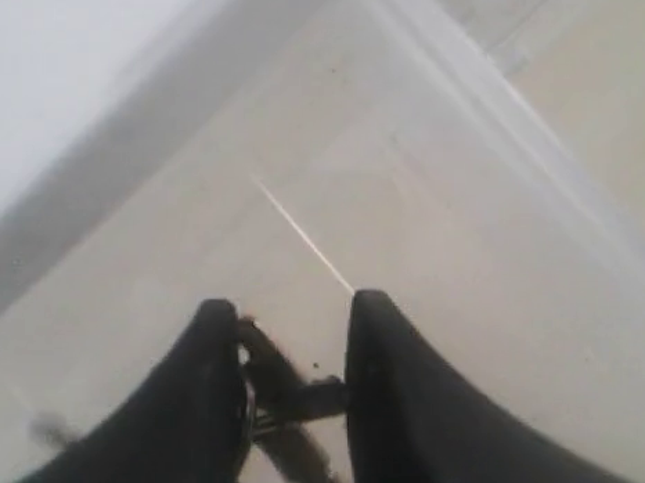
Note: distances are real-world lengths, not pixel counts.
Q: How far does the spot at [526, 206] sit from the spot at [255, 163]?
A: 0.115 metres.
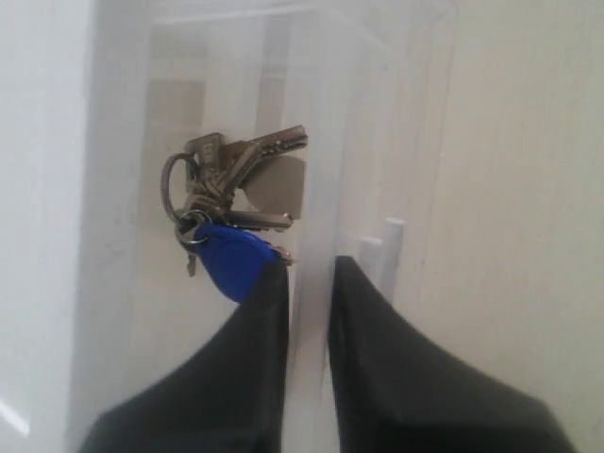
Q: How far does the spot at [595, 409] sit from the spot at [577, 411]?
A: 0.010 metres.
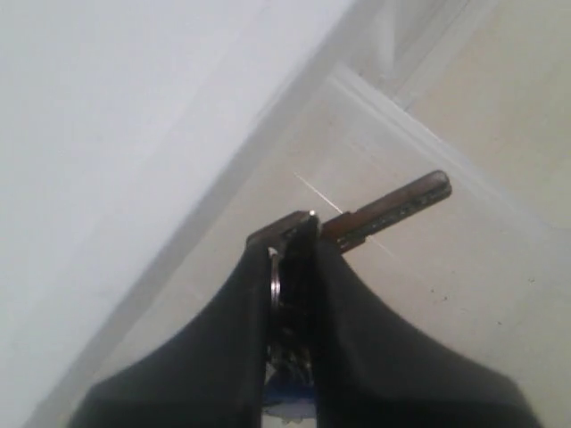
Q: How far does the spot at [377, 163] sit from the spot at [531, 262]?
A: 0.128 metres.
